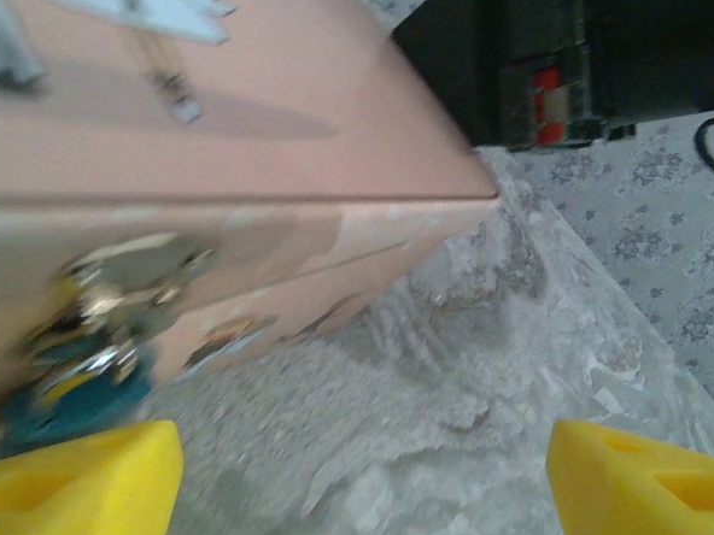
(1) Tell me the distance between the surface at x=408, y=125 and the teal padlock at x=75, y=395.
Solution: 10.1cm
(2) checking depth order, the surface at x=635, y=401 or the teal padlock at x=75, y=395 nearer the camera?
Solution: the teal padlock at x=75, y=395
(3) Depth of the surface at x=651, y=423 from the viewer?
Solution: 35.3cm
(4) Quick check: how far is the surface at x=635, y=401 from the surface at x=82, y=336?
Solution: 38.8cm
